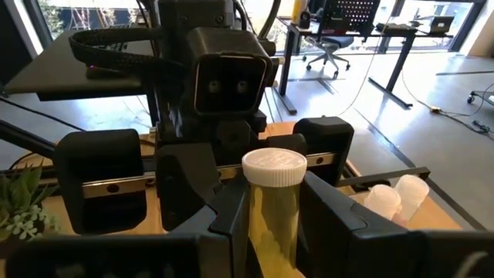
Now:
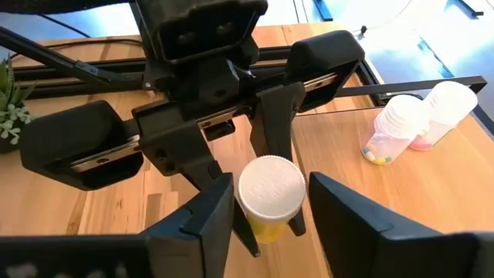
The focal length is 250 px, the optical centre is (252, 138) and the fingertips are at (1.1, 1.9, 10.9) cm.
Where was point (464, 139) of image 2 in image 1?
[429, 216]
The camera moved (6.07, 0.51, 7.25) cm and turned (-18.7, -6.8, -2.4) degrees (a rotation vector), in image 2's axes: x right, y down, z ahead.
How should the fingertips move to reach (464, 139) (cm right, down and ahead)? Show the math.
Match in image 1: (429, 216)
Lens distortion: small
With the camera's turn undone = (429, 216) rotated by (18.7, 6.8, 2.4) degrees = (464, 143)
Parallax in y = 143 - 139 = 4 px, too small to triangulate
Depth by eye: about 24.9 cm
Right of the camera: about 21.4 cm
Down from the camera: about 0.1 cm
From the fingertips = (right, down, depth) - fingertips = (21.4, 0.1, 24.9) - (1.1, 1.9, 10.9) = (20.3, -1.8, 14.0) cm
Between the fingers? no
